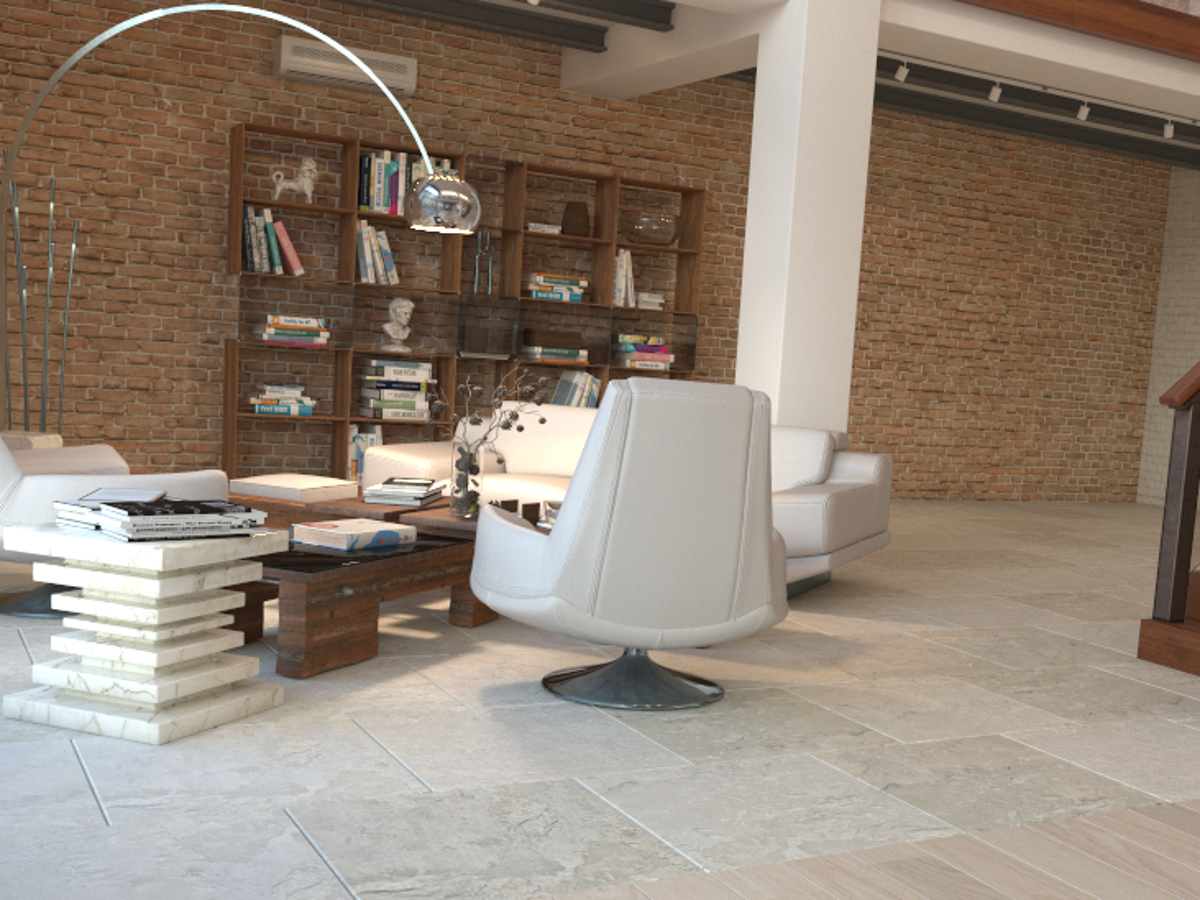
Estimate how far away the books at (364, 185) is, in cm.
879.5
